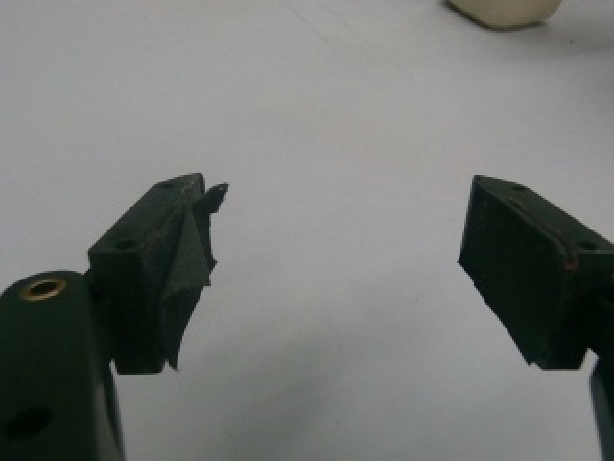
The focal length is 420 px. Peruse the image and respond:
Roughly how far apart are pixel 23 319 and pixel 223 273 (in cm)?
9.6

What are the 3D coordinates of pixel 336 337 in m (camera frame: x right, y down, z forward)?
(0.010, 0.037, 0.146)

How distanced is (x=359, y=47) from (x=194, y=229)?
0.25 meters

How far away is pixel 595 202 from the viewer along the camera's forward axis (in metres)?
0.20

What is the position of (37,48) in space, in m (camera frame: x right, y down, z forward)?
(-0.167, -0.113, 0.260)

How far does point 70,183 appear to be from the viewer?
186 mm

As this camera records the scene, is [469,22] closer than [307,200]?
No

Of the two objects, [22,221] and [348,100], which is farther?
[348,100]

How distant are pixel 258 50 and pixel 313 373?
0.739 ft

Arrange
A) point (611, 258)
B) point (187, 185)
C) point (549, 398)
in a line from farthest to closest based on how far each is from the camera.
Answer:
1. point (549, 398)
2. point (187, 185)
3. point (611, 258)

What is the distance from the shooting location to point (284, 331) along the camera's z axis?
147mm

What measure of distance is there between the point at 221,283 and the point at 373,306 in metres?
0.06

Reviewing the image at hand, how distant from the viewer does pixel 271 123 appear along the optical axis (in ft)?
0.75

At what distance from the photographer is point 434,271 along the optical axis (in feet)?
0.55

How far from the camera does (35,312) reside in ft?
0.22

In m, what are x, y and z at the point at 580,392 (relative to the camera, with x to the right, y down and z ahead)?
(0.094, 0.055, 0.139)

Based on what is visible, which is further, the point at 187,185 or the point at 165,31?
the point at 165,31

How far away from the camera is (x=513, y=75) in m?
0.29

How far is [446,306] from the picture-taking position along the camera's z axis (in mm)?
158

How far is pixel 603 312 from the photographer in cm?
7.4

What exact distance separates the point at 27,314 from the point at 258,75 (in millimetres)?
223

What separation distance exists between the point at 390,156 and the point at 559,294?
0.490ft

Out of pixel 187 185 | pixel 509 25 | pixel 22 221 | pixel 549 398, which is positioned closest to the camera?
pixel 187 185
